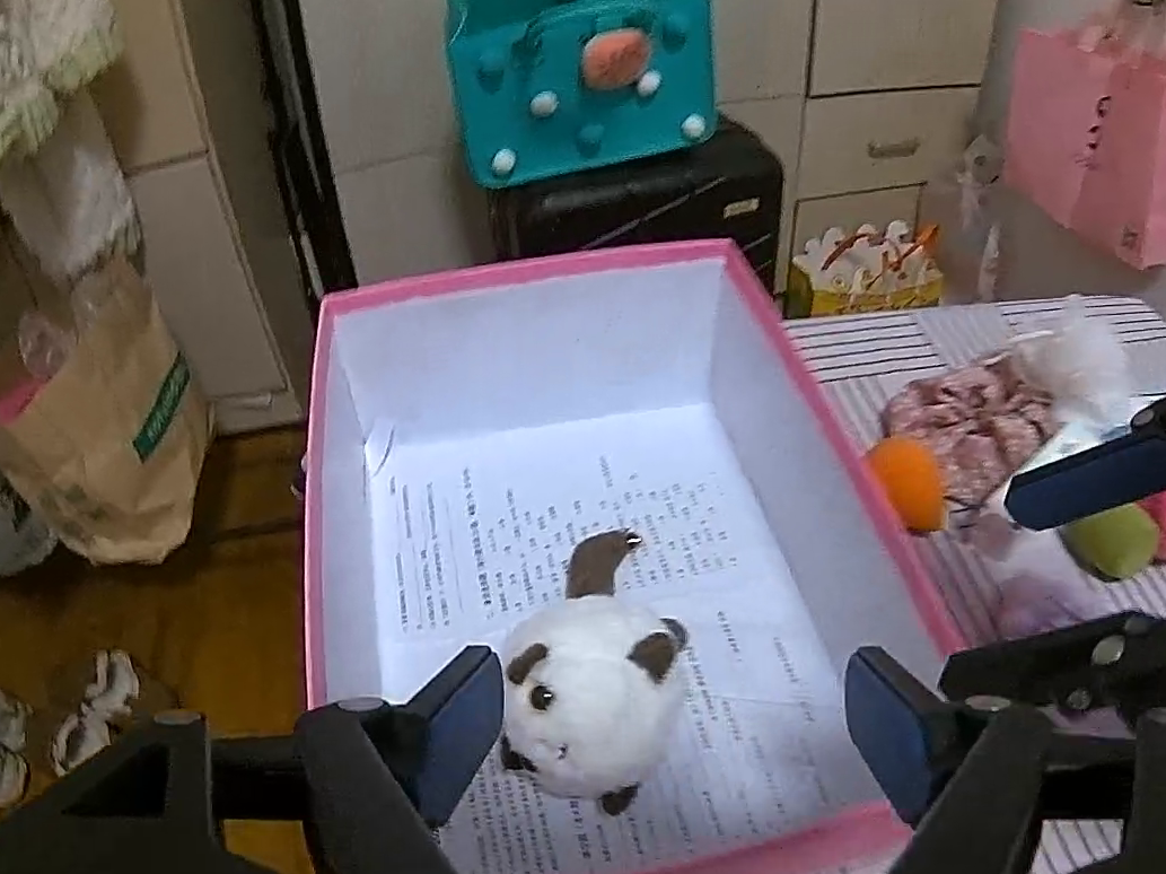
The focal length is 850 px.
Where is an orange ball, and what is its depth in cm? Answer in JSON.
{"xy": [911, 477], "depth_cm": 41.2}
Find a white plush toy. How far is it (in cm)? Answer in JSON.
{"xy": [595, 691], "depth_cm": 28.1}
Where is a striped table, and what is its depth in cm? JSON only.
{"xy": [950, 341], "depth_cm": 53.9}
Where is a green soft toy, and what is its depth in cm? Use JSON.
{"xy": [1114, 544], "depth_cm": 39.1}
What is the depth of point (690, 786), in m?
0.327
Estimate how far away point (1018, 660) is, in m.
0.168
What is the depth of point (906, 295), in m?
1.345
